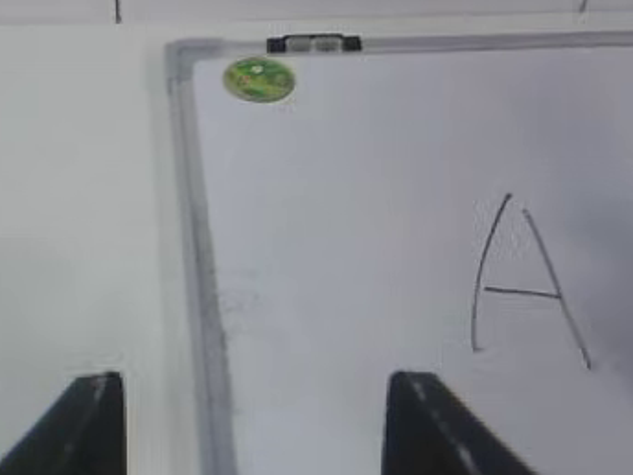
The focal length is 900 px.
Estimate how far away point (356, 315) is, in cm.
53.9
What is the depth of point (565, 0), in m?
0.79
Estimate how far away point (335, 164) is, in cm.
63.1
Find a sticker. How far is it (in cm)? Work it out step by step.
Position in the image: (264, 81)
Edge pixels: (225, 80), (293, 80)
Apparent size = 293 - 225 = 68 px
Actual size ≈ 5.2 cm
Depth = focal length · actual size / apparent size = 900 · 5.2 / 68 = 68.8 cm
